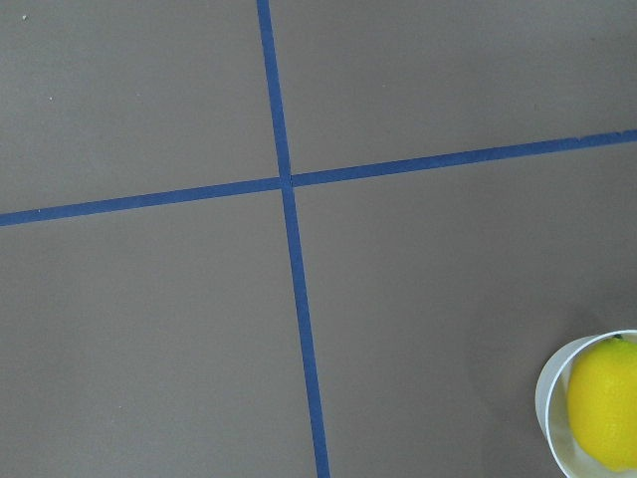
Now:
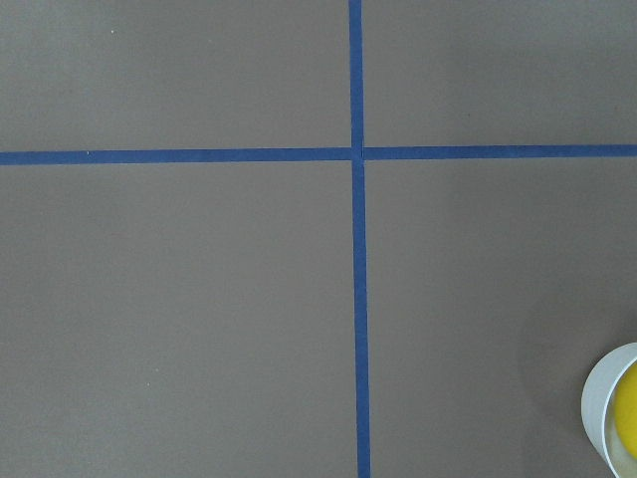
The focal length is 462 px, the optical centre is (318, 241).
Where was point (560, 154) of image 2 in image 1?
[484, 159]
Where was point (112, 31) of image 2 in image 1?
[51, 97]
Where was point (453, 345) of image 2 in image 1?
[399, 356]
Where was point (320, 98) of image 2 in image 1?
[246, 134]
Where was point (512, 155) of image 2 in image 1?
[436, 166]
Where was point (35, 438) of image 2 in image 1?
out of view
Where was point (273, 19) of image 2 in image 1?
[194, 67]
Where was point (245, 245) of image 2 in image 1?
[189, 280]
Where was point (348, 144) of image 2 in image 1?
[276, 174]
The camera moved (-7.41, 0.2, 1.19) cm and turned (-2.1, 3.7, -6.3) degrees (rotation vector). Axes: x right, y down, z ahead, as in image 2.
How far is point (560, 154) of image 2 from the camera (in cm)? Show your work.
Match in image 1: (484, 159)
Lens distortion: small
Without the rotation = (484, 159) rotated by (2.1, -3.7, 6.3) degrees = (461, 160)
Shift in x = 461 - 560 = -99 px
Pixels from centre = 461 - 318 = 143 px
Depth = (focal length * move right - pixels from centre * move ahead) / shift = (462 * (-7.41) - 143 * 1.19) / (-99) = (-3423.42 - 170.17) / (-99) = -3593.59 / (-99) = 36.3 cm
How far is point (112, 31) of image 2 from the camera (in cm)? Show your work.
Match in image 1: (51, 97)
Lens distortion: small
Without the rotation = (51, 97) rotated by (2.1, -3.7, 6.3) degrees = (25, 40)
Shift in x = 25 - 112 = -87 px
Pixels from centre = 25 - 318 = -293 px
Depth = (focal length * move right - pixels from centre * move ahead) / shift = (462 * (-7.41) - (-293) * 1.19) / (-87) = (-3423.42 - (-348.67)) / (-87) = -3074.75 / (-87) = 35.3 cm
